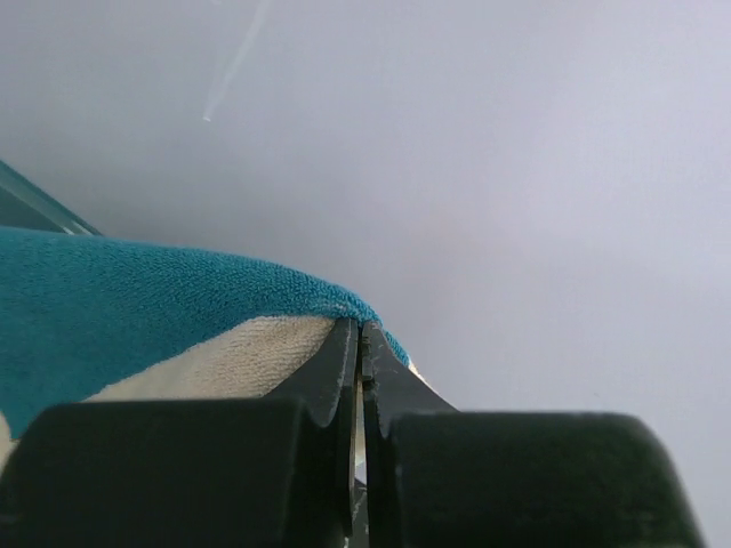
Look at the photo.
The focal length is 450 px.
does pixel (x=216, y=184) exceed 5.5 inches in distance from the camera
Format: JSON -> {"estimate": true}
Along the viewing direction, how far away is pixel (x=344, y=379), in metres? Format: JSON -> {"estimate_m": 0.093}
